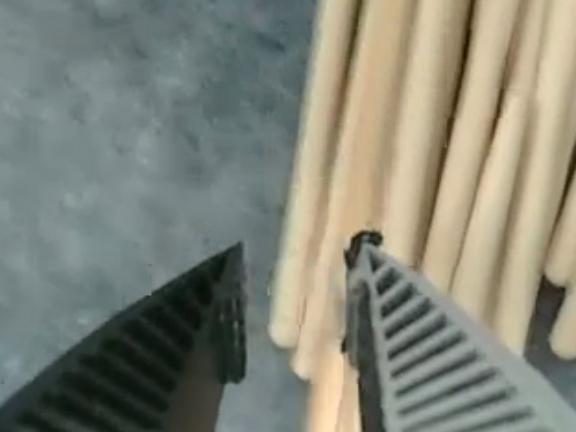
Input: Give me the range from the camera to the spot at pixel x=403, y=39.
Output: approx. 0.141 meters
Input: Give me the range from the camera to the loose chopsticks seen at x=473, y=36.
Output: approx. 0.140 meters
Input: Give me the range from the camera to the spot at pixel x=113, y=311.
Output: approx. 0.161 meters
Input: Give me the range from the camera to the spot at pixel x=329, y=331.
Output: approx. 0.154 meters
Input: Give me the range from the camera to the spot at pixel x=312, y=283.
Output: approx. 0.153 meters
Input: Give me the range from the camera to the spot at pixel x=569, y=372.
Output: approx. 0.154 meters
